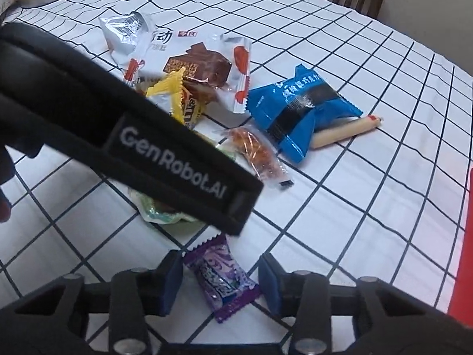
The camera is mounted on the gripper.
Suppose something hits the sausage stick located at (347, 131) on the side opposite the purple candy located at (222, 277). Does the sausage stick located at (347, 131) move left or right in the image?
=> left
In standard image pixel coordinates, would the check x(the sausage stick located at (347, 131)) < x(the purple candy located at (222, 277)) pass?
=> no
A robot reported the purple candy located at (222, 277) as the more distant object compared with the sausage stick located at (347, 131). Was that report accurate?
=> no
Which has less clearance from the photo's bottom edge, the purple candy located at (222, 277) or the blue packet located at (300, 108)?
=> the purple candy
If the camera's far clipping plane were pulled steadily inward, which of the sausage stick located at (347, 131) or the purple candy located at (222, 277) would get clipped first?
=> the sausage stick
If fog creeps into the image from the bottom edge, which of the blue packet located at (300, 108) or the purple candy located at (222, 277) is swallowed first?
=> the purple candy
